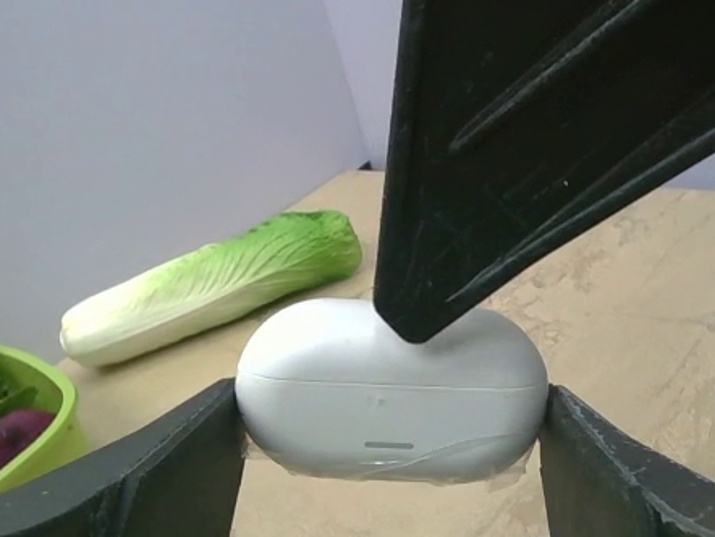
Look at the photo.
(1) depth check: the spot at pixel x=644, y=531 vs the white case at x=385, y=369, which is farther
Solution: the white case at x=385, y=369
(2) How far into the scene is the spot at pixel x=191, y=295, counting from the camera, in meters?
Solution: 0.622 m
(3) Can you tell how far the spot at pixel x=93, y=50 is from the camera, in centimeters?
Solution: 68.3 cm
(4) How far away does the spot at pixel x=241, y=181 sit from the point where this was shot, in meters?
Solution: 0.837 m
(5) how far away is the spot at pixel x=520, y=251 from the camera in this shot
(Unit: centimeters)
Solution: 10.8 cm
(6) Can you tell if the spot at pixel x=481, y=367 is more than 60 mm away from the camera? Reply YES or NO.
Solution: YES
